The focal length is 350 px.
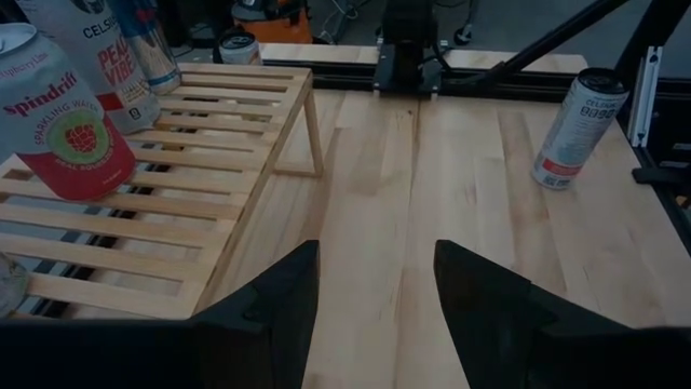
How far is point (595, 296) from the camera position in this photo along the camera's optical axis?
386 millimetres

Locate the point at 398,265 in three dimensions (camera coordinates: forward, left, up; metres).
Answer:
(0.424, -0.062, -0.082)

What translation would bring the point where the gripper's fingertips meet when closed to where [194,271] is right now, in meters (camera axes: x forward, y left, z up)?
(0.125, 0.113, -0.031)

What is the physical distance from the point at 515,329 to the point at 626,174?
58.1 cm

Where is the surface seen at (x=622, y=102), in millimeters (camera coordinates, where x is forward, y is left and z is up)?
(380, -302, 105)

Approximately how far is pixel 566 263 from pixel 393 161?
0.874 ft

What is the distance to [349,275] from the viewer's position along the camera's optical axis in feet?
1.371

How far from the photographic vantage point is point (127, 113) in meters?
0.327

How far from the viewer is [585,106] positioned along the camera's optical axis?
39.3 cm

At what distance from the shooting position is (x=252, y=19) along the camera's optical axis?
2.013m

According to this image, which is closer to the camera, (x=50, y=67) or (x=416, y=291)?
(x=50, y=67)

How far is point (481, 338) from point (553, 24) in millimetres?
3407

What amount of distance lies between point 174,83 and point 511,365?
17.01 inches

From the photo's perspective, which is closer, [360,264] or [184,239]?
[184,239]

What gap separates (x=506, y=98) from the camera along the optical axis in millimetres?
639

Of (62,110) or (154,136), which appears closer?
(62,110)

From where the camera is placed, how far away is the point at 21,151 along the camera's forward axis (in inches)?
9.51

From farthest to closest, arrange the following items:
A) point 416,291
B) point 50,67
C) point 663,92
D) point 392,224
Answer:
point 663,92, point 392,224, point 416,291, point 50,67

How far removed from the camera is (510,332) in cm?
6.5

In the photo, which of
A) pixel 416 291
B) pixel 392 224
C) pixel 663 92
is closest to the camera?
pixel 416 291

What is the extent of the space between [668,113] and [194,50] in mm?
3014

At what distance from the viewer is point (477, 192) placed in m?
0.493

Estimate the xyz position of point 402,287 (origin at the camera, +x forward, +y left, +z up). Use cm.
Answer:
(40.4, -6.3, -10.4)

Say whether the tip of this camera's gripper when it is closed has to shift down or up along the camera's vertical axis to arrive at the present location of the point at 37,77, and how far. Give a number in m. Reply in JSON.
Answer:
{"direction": "up", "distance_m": 0.095}

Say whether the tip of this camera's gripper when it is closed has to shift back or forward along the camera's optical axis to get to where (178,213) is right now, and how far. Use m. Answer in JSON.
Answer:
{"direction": "forward", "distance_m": 0.163}

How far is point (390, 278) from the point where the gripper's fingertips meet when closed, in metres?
0.314

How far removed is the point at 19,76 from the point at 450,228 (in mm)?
429
